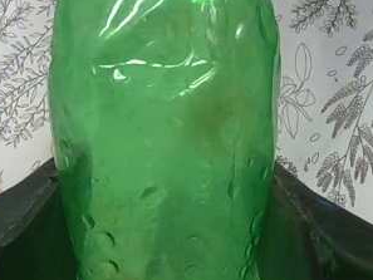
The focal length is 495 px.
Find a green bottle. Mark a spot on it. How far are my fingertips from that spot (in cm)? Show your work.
Where the fingertips would meet: at (170, 161), depth ~ 14.9 cm
Green bottle: at (166, 109), depth ~ 9.6 cm
Forward = object depth - fingertip depth = 9.6 - 14.9 = -5.3 cm
Right of the fingertips ~ 0.0 cm
Down from the fingertips ~ -1.6 cm
Distance = sqrt(forward**2 + right**2 + down**2) = sqrt((-5.3)**2 + 0.0**2 + (-1.6)**2) = 5.5 cm
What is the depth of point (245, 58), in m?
0.100
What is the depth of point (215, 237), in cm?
10.6
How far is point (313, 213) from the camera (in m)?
0.094
